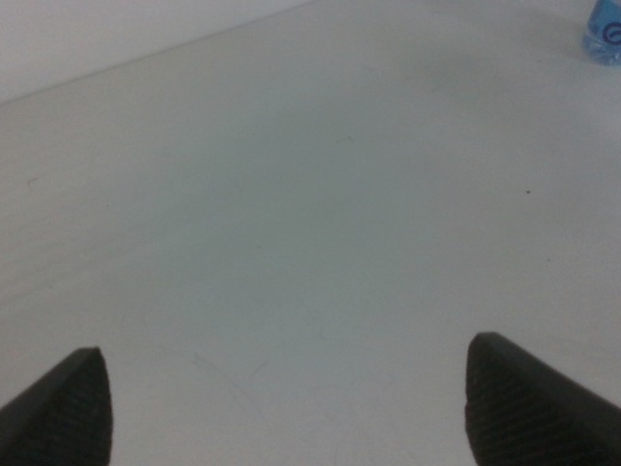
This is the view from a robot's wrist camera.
Q: Tell me the distance from the camera to point 293,291. Reply in plain English.
A: Point 293,291 is at a depth of 0.434 meters.
Q: Determine whether point 392,66 is positioned at a distance of less than 0.4 meters from the camera. Reply YES or NO.
A: NO.
Q: Looking at this photo, what's the depth of point 563,385? Reply in plain English.
A: Seen from the camera, point 563,385 lies at a depth of 0.096 meters.
Q: depth from camera for point 551,426
Reply in plain English.
A: The camera is separated from point 551,426 by 0.091 meters.
Q: How far off is point 207,326 from whoever took this picture? Reply in plain English.
A: In this image, the depth of point 207,326 is roughly 0.415 meters.
Q: Distance of point 377,65 from camera < 1 meter? Reply YES or NO.
A: YES.
Q: Find the distance between point 594,102 and the camera. Reply in plain English.
A: Point 594,102 appears at a camera distance of 0.566 meters.
